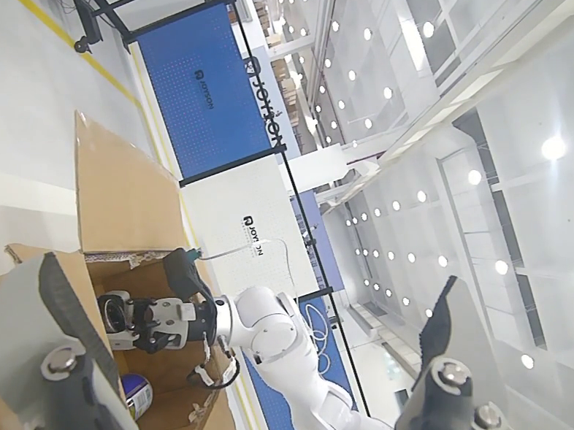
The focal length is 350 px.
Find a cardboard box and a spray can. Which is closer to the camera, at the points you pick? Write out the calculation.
Cardboard box: pixel (126, 197), depth ≈ 36.8 cm
Spray can: pixel (139, 393), depth ≈ 46.5 cm
Compare the depths: 36.8 < 46.5
Answer: cardboard box
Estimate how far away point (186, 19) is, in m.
3.197
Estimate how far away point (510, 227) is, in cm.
501.7
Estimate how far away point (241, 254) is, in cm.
328.3
